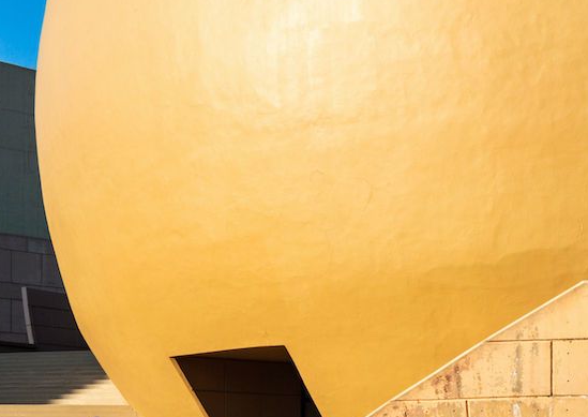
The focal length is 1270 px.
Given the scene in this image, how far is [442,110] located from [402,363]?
2961mm

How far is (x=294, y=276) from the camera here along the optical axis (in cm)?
1457

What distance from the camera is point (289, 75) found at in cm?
1416

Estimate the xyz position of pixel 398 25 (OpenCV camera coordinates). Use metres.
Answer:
(1.14, -1.98, 13.67)

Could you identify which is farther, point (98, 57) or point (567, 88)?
point (98, 57)

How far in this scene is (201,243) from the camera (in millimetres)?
15204

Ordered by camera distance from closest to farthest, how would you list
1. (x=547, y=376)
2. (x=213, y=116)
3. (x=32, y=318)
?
(x=547, y=376)
(x=213, y=116)
(x=32, y=318)

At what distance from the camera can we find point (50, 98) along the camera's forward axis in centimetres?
1766

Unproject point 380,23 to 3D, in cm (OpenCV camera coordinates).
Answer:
(94, -202, 1374)

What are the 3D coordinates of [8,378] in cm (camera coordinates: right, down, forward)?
(-553, 329, 2460)

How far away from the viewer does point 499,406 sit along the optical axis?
39.8 ft

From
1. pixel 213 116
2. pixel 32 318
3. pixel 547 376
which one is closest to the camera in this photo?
pixel 547 376

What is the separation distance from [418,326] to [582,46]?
3540 millimetres

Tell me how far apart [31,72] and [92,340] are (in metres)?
25.1

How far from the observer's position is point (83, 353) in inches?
980

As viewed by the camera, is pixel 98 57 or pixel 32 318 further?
pixel 32 318

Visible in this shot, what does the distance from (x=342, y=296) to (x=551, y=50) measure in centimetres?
359

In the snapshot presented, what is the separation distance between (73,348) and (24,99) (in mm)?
13330

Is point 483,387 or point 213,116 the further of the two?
point 213,116

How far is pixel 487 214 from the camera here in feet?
44.2

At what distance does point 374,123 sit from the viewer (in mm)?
13773

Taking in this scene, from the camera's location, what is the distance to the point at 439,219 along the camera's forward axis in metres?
13.6

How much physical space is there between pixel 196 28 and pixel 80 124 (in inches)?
102
